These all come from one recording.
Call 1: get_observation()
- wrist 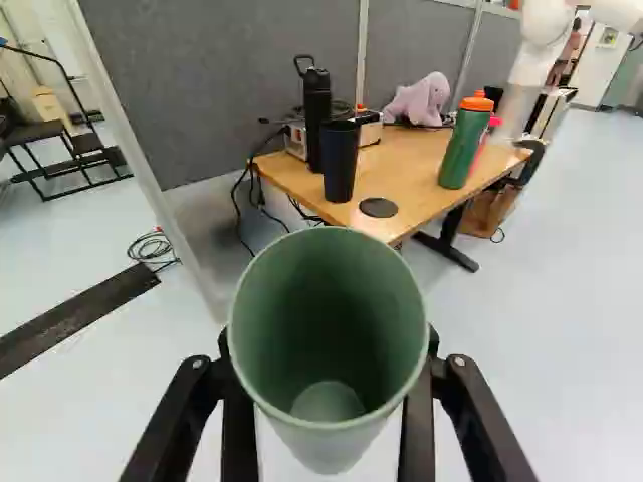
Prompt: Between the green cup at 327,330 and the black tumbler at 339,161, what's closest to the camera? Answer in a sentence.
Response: Between the black tumbler at 339,161 and the green cup at 327,330, the nearer to the camera turns out to be the green cup.

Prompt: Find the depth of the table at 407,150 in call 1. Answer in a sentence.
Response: Seen from the camera, the table at 407,150 in call 1 lies at a depth of 0.863 metres.

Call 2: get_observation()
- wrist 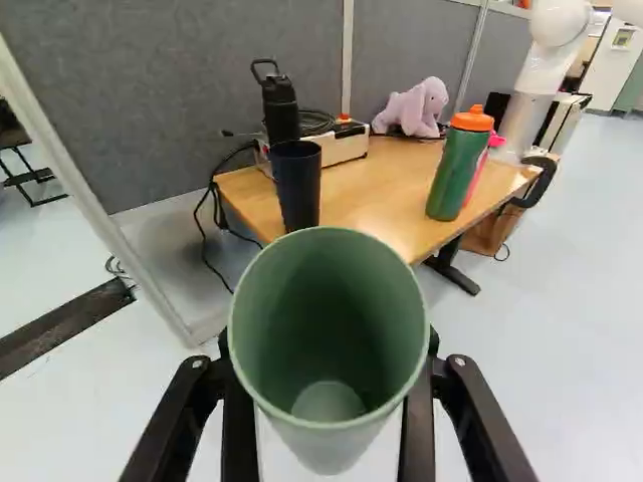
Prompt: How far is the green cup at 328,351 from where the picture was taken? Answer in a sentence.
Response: From where the picture was taken, the green cup at 328,351 is about 0.203 metres away.

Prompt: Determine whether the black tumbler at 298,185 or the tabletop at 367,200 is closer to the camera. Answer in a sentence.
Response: The black tumbler at 298,185 and the tabletop at 367,200 differ in depth, and the closer of them is the black tumbler.

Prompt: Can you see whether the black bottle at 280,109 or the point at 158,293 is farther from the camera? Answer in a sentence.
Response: Of the black bottle at 280,109 and the point at 158,293, the one sitting further away is the point at 158,293.

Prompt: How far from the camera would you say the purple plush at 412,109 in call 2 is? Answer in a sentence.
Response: The distance from the camera to the purple plush at 412,109 in call 2 comes out to 0.879 metres.

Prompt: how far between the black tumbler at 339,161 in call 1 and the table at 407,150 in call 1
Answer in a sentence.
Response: The estimated distance from the table at 407,150 in call 1 to the black tumbler at 339,161 in call 1 is 0.473 metres.

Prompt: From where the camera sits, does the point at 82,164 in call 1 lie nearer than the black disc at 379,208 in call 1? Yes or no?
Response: No.

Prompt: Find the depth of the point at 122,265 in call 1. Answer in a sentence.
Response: The depth of the point at 122,265 in call 1 is 1.319 metres.

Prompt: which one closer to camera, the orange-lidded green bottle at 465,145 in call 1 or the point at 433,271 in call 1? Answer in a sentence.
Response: Of the orange-lidded green bottle at 465,145 in call 1 and the point at 433,271 in call 1, the shallower in depth is the orange-lidded green bottle at 465,145 in call 1.

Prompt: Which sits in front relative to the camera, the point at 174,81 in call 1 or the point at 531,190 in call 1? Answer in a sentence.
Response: Of the point at 174,81 in call 1 and the point at 531,190 in call 1, nearest the camera position is the point at 174,81 in call 1.

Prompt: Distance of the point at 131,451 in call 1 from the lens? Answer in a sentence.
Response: From where the picture was taken, the point at 131,451 in call 1 is about 0.710 metres away.

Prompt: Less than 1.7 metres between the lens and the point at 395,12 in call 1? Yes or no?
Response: Yes.

